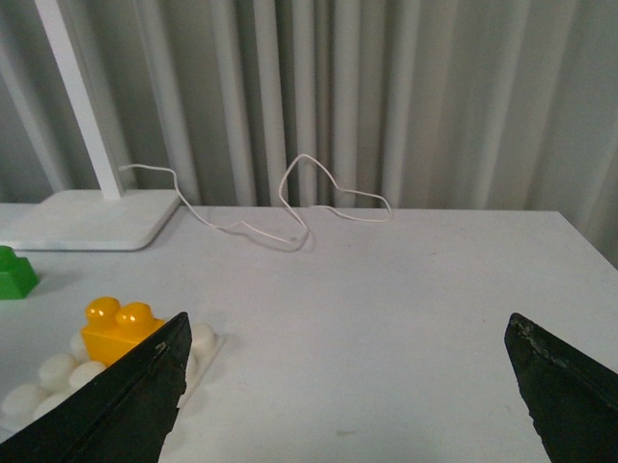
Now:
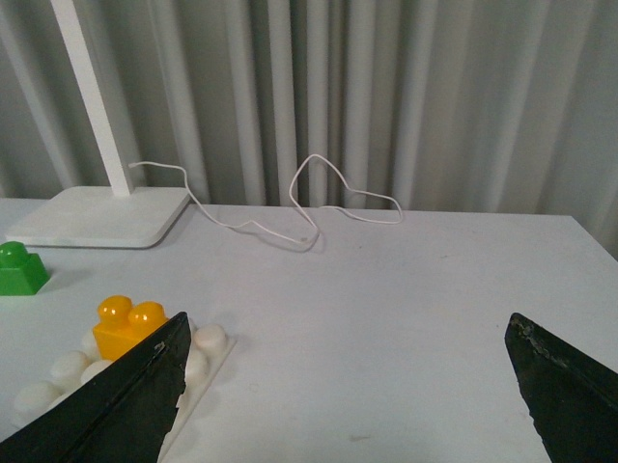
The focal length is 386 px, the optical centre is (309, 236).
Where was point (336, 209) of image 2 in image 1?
[326, 209]
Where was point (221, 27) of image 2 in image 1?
[208, 29]
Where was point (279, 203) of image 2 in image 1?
[269, 203]
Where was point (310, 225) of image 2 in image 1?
[300, 224]
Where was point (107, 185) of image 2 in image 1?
[97, 188]
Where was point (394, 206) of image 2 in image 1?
[383, 205]
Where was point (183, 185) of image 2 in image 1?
[173, 187]
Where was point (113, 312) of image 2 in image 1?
[101, 313]
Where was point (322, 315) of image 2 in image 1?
[310, 314]
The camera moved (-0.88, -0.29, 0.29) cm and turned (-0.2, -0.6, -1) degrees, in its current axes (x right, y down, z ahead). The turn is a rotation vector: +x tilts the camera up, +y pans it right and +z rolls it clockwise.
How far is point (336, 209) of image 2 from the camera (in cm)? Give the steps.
Match in image 1: (326, 209)
Lens distortion: small
With the camera's turn undone = (326, 209) rotated by (0.2, 0.6, 1) degrees = (331, 208)
Disparity in x = 331 - 336 = -5 px, too small to triangulate
Estimated depth ≈ 59.2 cm
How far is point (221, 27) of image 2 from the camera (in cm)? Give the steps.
Match in image 1: (208, 29)
Lens distortion: small
With the camera's turn undone = (208, 29) rotated by (0.2, 0.6, 1) degrees = (216, 26)
Disparity in x = 216 - 221 = -5 px, too small to triangulate
Estimated depth ≈ 52.7 cm
